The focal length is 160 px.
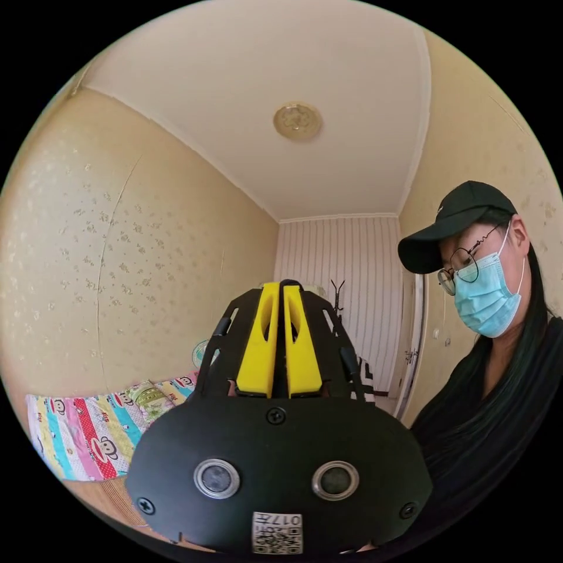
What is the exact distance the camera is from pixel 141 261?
1062mm

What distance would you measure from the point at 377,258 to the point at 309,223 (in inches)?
55.00

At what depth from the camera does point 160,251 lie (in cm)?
122.2

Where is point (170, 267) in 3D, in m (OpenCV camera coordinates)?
(-1.076, -0.178, 1.337)

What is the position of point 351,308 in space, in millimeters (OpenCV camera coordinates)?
(1022, 348, 2389)

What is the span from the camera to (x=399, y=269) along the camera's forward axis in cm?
218.4

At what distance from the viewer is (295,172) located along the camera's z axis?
1885 mm

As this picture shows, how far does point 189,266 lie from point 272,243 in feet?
5.88

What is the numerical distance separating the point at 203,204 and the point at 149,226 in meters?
0.72

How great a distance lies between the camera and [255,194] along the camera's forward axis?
7.936ft

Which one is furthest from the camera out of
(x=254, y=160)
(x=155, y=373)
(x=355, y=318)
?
(x=355, y=318)

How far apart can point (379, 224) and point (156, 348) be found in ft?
11.35

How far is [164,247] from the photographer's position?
126.0 centimetres

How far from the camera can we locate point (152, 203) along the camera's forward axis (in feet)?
3.52

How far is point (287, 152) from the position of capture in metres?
1.55

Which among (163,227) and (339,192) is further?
(339,192)

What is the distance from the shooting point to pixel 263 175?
6.486 ft

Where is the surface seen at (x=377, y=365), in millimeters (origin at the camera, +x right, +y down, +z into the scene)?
(1413, 1205, 2096)

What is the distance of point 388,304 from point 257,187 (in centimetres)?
266.5

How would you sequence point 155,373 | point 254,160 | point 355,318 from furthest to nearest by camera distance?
point 355,318 > point 254,160 > point 155,373

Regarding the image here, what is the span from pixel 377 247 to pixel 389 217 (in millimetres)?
649

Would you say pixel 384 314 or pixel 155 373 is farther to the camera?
pixel 384 314
